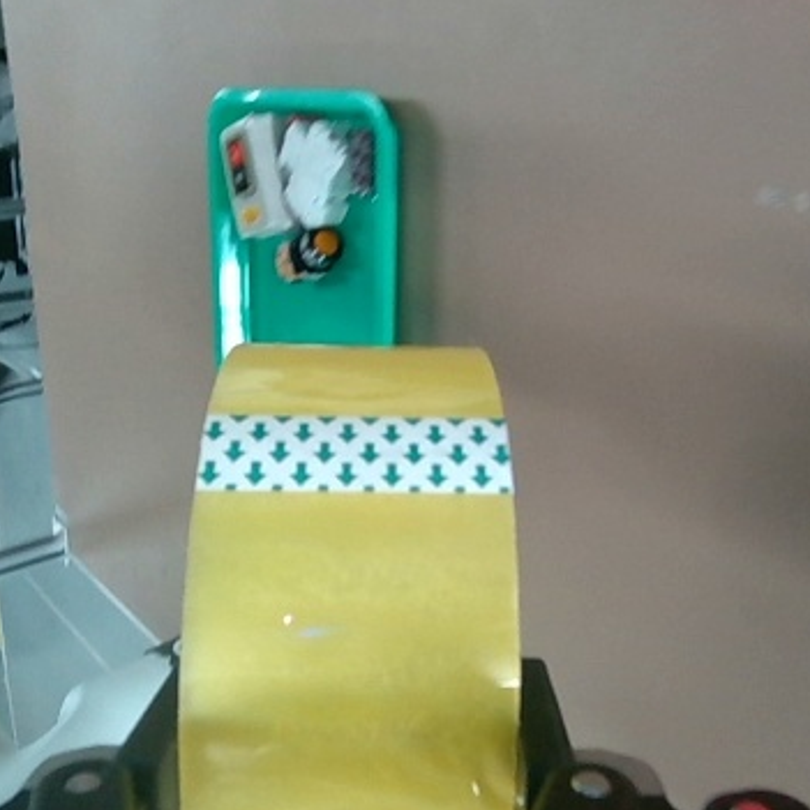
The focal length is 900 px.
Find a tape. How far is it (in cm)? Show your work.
Pixel: (351, 661)
Opposite edges: (183, 638), (518, 638)
Size in the image = 518 - 183 = 335 px
True size: about 5.0 cm
Depth = focal length * true size / size in the image = 900 * 5.0 / 335 = 13.4 cm
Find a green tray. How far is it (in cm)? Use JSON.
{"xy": [351, 308], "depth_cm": 77.5}
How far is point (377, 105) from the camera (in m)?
0.687
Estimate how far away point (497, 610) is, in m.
0.135
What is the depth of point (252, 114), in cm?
79.9
